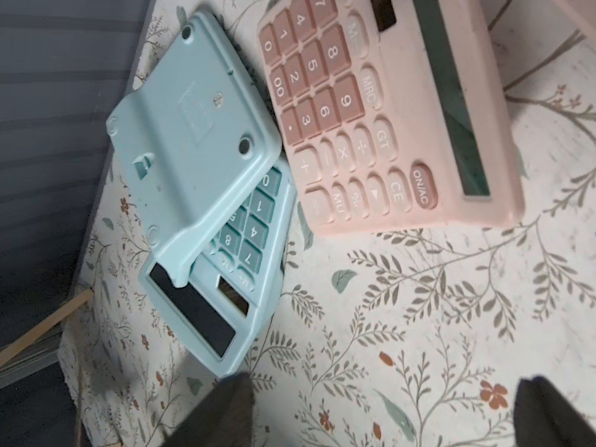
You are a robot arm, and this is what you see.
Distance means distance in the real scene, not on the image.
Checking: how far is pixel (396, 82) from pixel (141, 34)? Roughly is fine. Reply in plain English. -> Somewhere around 0.29 m.
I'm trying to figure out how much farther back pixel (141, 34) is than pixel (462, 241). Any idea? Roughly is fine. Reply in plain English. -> Pixel (141, 34) is 0.19 m farther back.
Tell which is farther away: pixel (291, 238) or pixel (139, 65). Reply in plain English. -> That would be pixel (139, 65).
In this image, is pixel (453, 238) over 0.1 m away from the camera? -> Yes.
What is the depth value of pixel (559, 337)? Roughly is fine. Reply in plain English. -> 0.16 m, roughly.
